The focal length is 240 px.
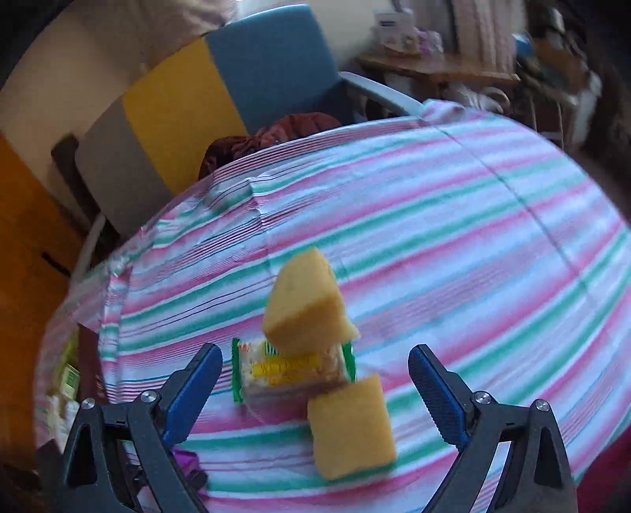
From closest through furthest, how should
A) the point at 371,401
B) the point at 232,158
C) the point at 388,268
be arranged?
the point at 371,401
the point at 388,268
the point at 232,158

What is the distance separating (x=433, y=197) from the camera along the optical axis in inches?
10.09

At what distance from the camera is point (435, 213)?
244 millimetres

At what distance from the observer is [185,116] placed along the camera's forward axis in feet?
2.000

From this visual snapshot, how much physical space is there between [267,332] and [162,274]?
261 millimetres

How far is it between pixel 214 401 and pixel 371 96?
0.741 m

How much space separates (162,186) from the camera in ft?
2.502

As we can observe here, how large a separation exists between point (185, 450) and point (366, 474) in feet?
0.585

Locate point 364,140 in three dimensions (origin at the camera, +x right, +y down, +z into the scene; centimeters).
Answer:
(8.4, -22.4, 35.0)

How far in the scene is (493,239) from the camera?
0.680ft

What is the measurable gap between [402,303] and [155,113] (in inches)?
37.04

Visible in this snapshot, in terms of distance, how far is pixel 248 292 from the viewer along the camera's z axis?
259mm

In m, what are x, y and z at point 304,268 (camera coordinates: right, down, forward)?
(-0.007, -0.006, 0.181)

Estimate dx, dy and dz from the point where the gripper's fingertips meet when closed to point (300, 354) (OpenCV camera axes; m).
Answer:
(-0.012, 0.026, 0.058)

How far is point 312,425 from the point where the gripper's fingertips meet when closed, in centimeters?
6.6

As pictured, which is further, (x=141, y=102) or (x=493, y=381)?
(x=141, y=102)

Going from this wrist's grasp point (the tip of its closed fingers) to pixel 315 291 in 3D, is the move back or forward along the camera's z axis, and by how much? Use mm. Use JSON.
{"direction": "forward", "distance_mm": 23}

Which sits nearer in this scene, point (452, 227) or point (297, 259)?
point (297, 259)

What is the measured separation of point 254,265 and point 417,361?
0.714 ft

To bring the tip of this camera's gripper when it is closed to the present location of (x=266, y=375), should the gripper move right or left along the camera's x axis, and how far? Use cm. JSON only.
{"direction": "left", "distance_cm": 4.1}

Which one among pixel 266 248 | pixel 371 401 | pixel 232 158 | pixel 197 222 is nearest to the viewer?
pixel 371 401

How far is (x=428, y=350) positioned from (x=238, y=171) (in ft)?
1.271

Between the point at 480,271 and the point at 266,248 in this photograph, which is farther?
the point at 266,248

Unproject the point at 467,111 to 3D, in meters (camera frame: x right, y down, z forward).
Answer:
(0.334, -0.357, 0.356)

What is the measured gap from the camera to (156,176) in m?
0.730

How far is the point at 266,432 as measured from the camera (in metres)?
0.176

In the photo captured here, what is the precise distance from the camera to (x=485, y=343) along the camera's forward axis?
6.43 inches
